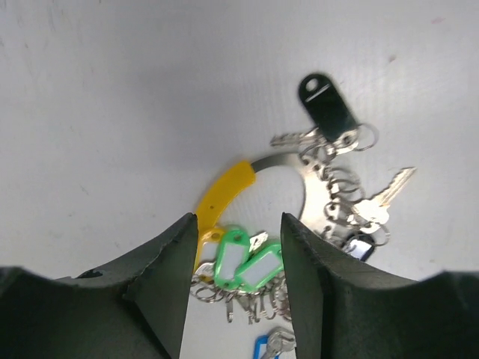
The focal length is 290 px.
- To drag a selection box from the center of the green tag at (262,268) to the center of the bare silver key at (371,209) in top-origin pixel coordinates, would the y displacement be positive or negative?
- negative
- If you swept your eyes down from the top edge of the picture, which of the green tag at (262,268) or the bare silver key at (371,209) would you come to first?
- the bare silver key
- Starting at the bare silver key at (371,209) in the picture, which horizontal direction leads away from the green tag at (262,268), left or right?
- right
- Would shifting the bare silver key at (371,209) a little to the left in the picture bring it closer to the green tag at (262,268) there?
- yes
